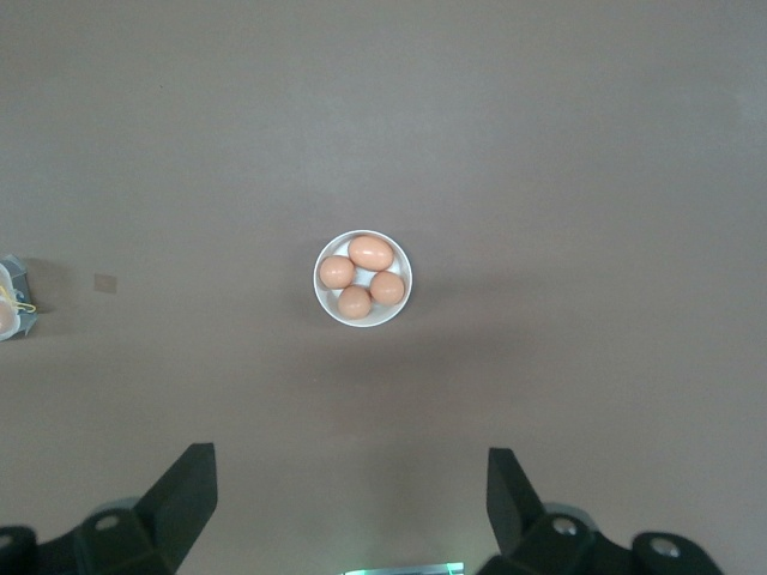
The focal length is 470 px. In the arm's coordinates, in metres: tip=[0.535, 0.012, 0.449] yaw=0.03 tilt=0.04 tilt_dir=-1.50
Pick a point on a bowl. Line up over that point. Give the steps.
Bowl: at (379, 314)
Spot straight below the gripper: (373, 286)
Gap right in the image ~ 0.006 m
Gap up in the image ~ -0.037 m
Image right, in the arm's axes = (cos(yaw), sin(yaw)) = (cos(0.03), sin(0.03)) = (1.000, 0.030)
Image up, in the arm's axes = (-sin(yaw), cos(yaw)) = (-0.030, 1.000)
Move = gap right * image right + gap up * image up = 0.006 * (1.000, 0.030) + (-0.037) * (-0.030, 1.000) = (0.007, -0.037) m
Goal = tip + move = (0.535, 0.012) + (0.007, -0.037) = (0.542, -0.025) m
Distance to move = sqrt(0.007**2 + (-0.037)**2) = 0.038 m
Lined up to begin with (within 0.02 m)? 0.038 >= 0.02, so no
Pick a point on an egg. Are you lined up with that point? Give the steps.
Egg: at (372, 252)
Spot straight below the gripper: (373, 286)
Gap right in the image ~ -0.002 m
Gap up in the image ~ 0.041 m
Image right, in the arm's axes = (cos(yaw), sin(yaw)) = (cos(0.03), sin(0.03)) = (1.000, 0.030)
Image up, in the arm's axes = (-sin(yaw), cos(yaw)) = (-0.030, 1.000)
Move = gap right * image right + gap up * image up = -0.002 * (1.000, 0.030) + 0.041 * (-0.030, 1.000) = (-0.003, 0.041) m
Goal = tip + move = (0.535, 0.012) + (-0.003, 0.041) = (0.532, 0.053) m
Distance to move = sqrt((-0.003)**2 + 0.041**2) = 0.041 m
Lined up (within 0.02 m)? 0.041 >= 0.02, so no
